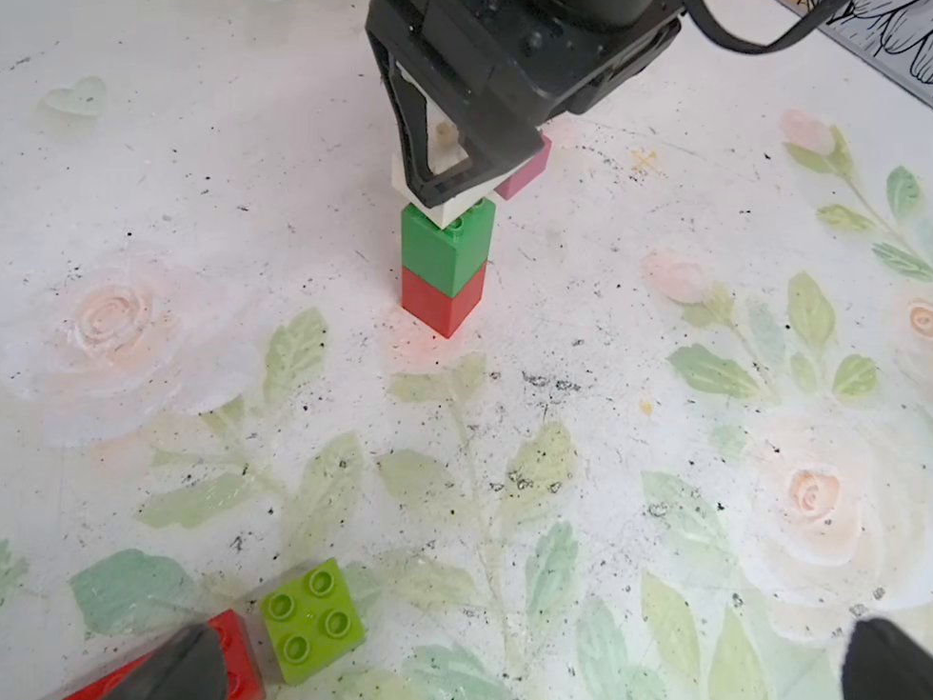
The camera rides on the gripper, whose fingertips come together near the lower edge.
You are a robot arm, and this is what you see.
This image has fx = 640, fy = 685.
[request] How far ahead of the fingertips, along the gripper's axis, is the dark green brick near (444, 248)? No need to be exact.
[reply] About 210 mm.
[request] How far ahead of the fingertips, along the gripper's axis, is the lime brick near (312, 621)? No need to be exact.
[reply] About 104 mm.
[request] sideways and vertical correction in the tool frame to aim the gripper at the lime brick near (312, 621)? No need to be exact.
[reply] 88 mm left and 125 mm down.
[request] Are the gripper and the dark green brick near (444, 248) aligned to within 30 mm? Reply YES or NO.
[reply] NO.
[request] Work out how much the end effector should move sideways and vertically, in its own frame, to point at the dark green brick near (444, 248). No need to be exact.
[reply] 45 mm left and 25 mm down.
